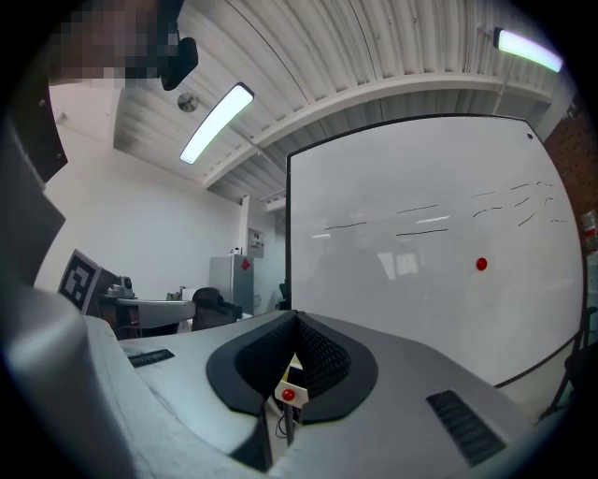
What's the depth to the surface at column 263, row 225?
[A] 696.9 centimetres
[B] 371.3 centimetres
B
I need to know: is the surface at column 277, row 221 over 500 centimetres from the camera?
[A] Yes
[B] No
B
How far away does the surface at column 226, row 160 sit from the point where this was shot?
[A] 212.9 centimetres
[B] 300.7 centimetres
A
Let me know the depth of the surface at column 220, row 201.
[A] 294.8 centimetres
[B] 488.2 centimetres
A
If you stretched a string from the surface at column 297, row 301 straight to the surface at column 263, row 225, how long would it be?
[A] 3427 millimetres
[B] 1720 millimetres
A
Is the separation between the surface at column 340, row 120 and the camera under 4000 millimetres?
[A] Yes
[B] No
A
